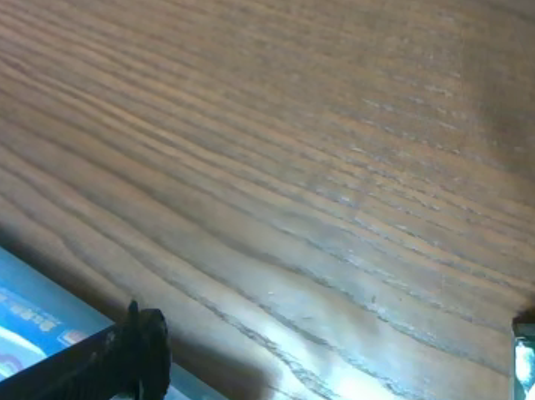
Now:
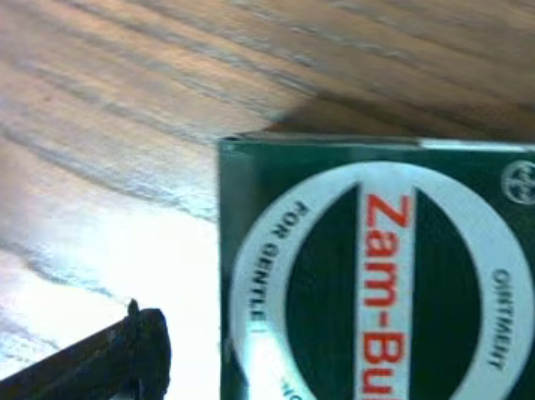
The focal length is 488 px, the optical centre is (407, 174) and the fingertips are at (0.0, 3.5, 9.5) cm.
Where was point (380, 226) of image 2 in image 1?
out of view
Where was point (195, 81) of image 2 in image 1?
[477, 292]
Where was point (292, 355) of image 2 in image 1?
out of view
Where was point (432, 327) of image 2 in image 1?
out of view
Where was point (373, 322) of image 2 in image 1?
out of view
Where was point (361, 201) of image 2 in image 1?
out of view
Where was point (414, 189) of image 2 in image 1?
out of view
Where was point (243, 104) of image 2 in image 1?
[502, 304]
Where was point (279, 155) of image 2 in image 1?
out of view
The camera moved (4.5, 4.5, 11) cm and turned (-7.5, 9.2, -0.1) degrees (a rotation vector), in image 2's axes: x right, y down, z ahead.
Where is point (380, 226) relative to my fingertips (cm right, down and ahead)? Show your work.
Match in image 1: out of view, so can't triangulate
Depth ~ 8.8 cm
Right of the camera = (x - centre x) * depth / focal length = (380 - 407) * 8.8 / 488 = -0.5 cm
Down from the camera = (y - centre y) * depth / focal length = (226 - 174) * 8.8 / 488 = 0.9 cm
Offset = (right, down, depth) - fingertips = (-0.5, 0.9, 8.8) - (0.0, 3.5, 9.5) = (-0.5, -2.6, -0.7) cm
Would the fingertips close on that exact spot? no
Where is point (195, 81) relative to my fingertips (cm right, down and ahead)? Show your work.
Match in image 1: (477, 292)
Lens distortion: small
With the camera's turn undone = (477, 292) rotated by (7.5, -9.2, 0.1) degrees = (397, 225)
Parallax in x = 397 - 195 = 202 px
Pixels from centre = 397 - 407 = -10 px
Depth = (focal length * move right - pixels from centre * move ahead) / parallax = (488 * 4.5 - (-10) * 11) / 202 = (2196 - (-110)) / 202 = 2306 / 202 = 11.4 cm
Right of the camera = (x - centre x) * depth / focal length = (195 - 407) * 11.4 / 488 = -5.0 cm
Down from the camera = (y - centre y) * depth / focal length = (81 - 174) * 11.4 / 488 = -2.2 cm
Offset = (right, down, depth) - fingertips = (-5.0, -2.2, 11.4) - (0.0, 3.5, 9.5) = (-5.0, -5.7, 1.9) cm
Would the fingertips close on that exact spot? no
